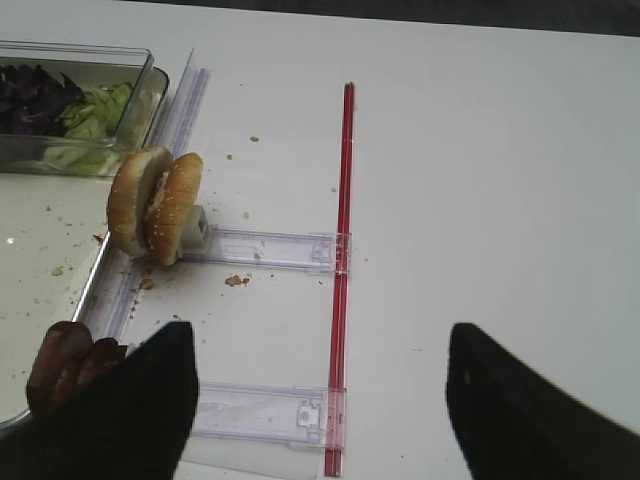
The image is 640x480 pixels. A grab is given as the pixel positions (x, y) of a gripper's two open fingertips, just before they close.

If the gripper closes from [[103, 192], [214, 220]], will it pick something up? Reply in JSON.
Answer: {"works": true}

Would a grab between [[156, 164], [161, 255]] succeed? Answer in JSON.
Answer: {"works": false, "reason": "slips"}

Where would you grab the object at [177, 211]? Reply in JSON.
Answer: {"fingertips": [[106, 184], [226, 199]]}

